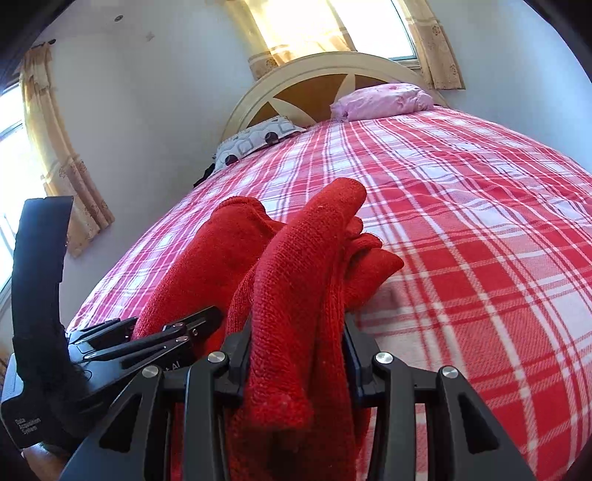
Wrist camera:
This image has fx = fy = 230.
Input: how much behind pixel <462, 335> is pixel <457, 115>
Options: 1305 mm | 396 mm | 589 mm | 877 mm
Output: 589 mm
Input: Between pixel <330, 106> and pixel <427, 278>, what's closest to the camera?
Options: pixel <427, 278> | pixel <330, 106>
Output: pixel <427, 278>
Input: Measure the straight-line distance from pixel <156, 353> to pixel <330, 106>.
Options: 1770 mm | 862 mm | 1235 mm
Output: 1770 mm
Input: How far is pixel <156, 353> from me, looking through this camera?
Options: 86 mm | 44 mm
Output: 86 mm
